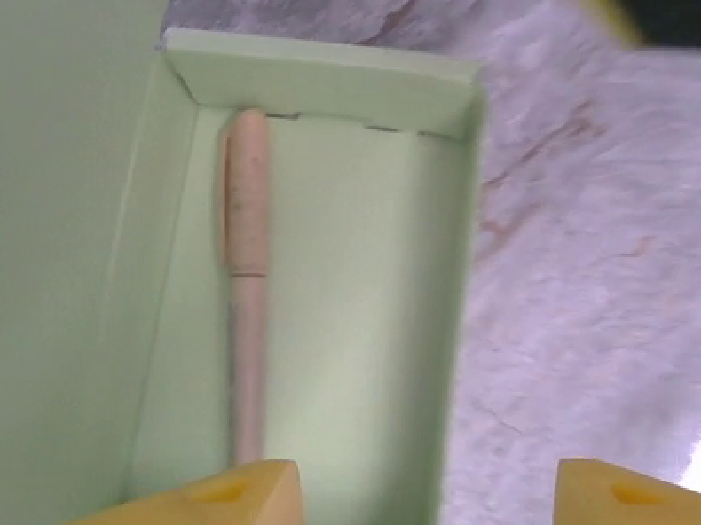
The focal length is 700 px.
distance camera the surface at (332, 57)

Roughly 0.214 m.

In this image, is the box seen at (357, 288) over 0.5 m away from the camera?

No.

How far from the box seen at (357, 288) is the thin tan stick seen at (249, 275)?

Roughly 0.037 m.

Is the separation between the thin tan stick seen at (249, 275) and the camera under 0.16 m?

No.

